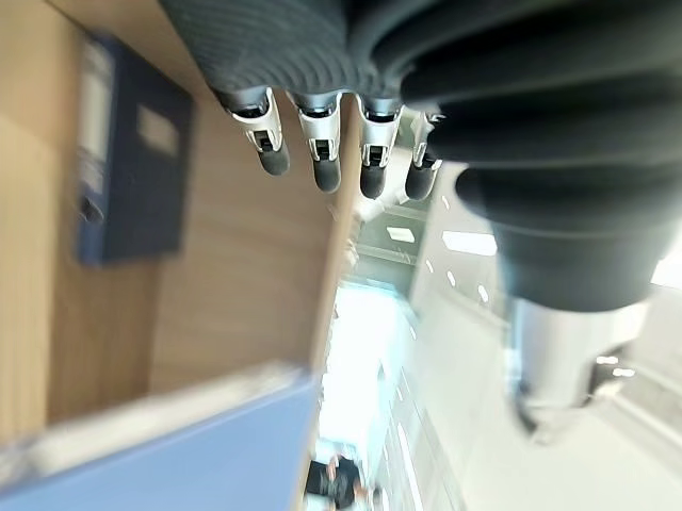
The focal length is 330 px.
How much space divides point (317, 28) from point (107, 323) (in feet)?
2.19

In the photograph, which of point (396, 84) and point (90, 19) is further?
point (90, 19)

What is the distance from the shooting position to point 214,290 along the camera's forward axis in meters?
0.70

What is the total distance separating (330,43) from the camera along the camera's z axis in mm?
66

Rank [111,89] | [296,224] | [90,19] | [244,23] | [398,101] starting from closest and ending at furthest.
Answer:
[244,23], [398,101], [90,19], [111,89], [296,224]

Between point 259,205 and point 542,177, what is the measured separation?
646mm

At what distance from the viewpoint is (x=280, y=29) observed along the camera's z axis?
6.5 cm

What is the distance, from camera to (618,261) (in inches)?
2.77

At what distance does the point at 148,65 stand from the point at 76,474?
521mm

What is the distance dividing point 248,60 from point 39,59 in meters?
0.47

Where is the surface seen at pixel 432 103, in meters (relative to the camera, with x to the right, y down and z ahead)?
(0.016, -0.033, 0.064)

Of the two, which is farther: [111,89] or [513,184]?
[111,89]

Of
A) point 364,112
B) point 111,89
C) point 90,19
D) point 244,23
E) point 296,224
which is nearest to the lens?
point 244,23

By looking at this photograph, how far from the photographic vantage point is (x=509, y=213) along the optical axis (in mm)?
71

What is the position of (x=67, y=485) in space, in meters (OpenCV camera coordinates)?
(-0.159, 0.120, 0.188)

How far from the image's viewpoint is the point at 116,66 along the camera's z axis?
431 mm

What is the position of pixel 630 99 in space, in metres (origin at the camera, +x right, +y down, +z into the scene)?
(0.041, -0.026, 0.049)

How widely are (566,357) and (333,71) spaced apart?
108 mm

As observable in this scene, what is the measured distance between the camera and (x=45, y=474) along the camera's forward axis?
18.3 cm

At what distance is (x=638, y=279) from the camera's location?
0.08 metres

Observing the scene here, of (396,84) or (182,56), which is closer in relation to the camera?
(396,84)

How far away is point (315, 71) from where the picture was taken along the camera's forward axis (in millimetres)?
77
